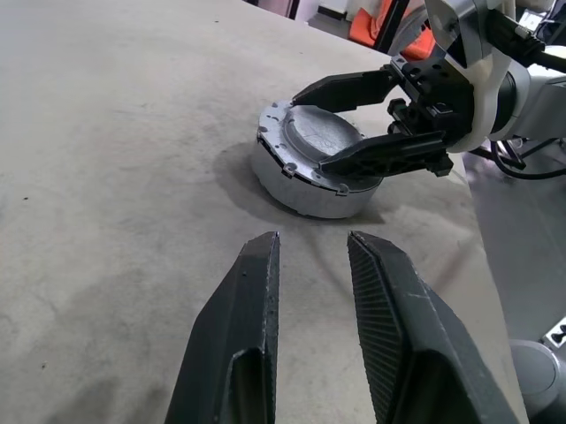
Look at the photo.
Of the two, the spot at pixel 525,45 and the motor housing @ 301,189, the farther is the motor housing @ 301,189.
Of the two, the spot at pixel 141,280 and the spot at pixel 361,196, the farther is the spot at pixel 361,196.
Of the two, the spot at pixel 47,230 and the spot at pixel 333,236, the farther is the spot at pixel 333,236.
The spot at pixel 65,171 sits 19.7 cm from the camera.
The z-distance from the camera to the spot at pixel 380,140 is 20.7 cm.
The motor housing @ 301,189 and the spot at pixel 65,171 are 13.5 cm apart.
